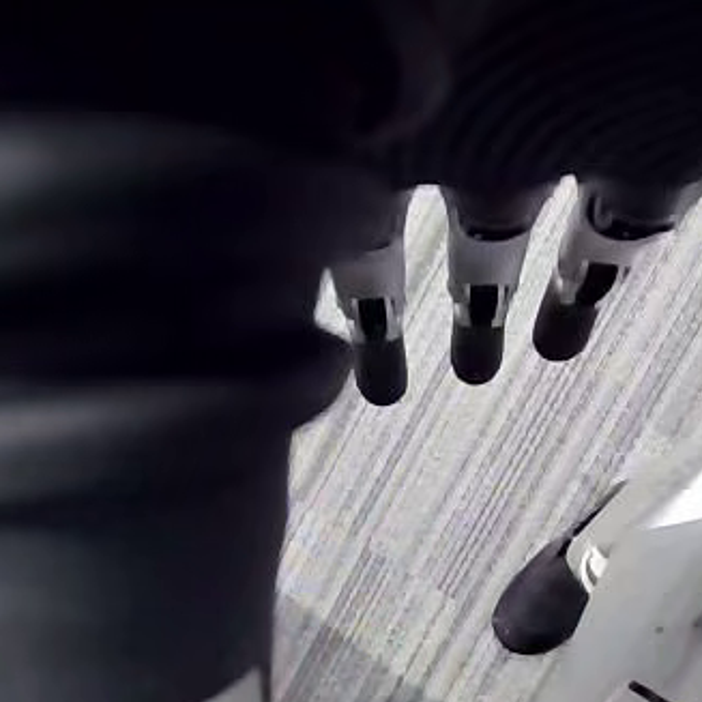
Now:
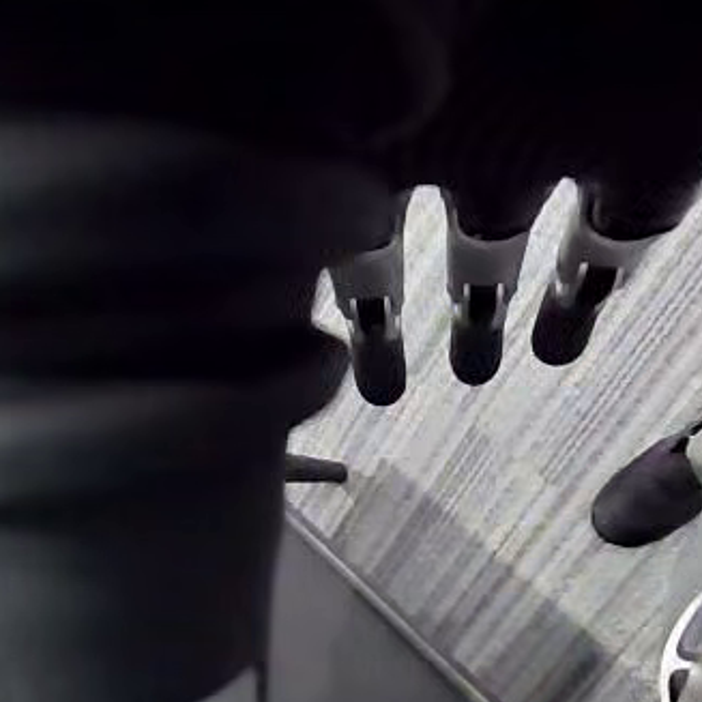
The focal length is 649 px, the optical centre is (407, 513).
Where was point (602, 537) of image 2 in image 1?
[507, 648]
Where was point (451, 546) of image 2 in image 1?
[356, 675]
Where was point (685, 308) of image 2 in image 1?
[552, 418]
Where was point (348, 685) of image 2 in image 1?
out of view
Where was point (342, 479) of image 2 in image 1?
hidden
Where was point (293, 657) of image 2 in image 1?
out of view
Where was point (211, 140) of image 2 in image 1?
on the gripper
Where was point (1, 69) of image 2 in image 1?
on the gripper
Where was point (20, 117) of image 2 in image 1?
on the gripper
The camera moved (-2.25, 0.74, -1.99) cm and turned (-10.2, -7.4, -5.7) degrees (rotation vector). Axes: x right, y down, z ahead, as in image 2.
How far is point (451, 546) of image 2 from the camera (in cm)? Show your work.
Match in image 1: (356, 675)
Lens distortion: small
Corrected for the turn = (356, 675) rotated by (10.2, 7.4, 5.7) degrees = (431, 554)
Disparity in x = 431 - 451 = -20 px
Pixels from centre = 431 - 407 = 24 px
Depth = (focal length × move right - pixels from centre × move ahead) / disparity = (649 × (-2.25) - 24 × (-1.99)) / (-20) = (-1460.25 - (-47.76)) / (-20) = -1412.49 / (-20) = 70.6 cm
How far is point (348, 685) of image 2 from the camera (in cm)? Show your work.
Match in image 1: out of view, so can't triangulate
Estimated depth ≈ 35.6 cm
